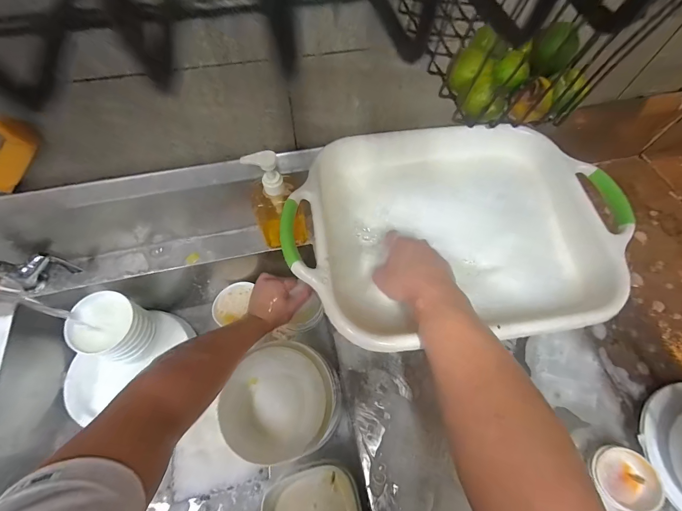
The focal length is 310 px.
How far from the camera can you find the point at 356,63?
0.412 m

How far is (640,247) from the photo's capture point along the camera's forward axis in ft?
2.012

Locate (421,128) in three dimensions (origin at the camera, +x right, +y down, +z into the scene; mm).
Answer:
(134, -213, 520)

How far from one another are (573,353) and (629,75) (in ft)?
1.620

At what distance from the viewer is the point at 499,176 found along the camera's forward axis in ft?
1.694

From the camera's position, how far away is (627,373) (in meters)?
0.502

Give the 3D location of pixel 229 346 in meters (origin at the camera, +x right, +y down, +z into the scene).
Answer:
(-0.155, 0.127, 0.430)

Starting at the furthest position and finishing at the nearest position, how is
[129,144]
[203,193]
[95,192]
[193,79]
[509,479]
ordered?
[203,193] > [95,192] > [129,144] > [193,79] > [509,479]

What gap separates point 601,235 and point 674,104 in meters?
0.438

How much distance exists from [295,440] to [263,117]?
1.710ft

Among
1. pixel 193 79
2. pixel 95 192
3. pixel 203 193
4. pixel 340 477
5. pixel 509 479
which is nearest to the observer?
pixel 509 479

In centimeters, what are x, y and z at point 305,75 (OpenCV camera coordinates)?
(-4.7, -23.9, 41.1)

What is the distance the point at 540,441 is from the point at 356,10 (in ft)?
1.494

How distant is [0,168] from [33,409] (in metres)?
0.432

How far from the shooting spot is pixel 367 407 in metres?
0.494

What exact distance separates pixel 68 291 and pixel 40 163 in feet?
0.824

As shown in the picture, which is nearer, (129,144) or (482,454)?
(482,454)

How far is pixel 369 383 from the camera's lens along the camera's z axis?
0.507 m

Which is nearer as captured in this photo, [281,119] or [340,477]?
[281,119]

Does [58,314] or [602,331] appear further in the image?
[602,331]

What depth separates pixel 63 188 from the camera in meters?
0.463

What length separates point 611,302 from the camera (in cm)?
38.7

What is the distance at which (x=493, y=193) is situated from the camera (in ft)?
1.699
